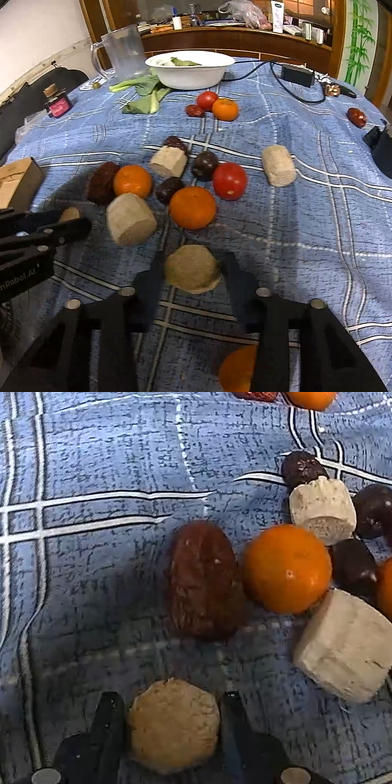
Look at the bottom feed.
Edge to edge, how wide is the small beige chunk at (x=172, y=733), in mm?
27 millimetres.

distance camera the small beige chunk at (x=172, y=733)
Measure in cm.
10.5 centimetres.

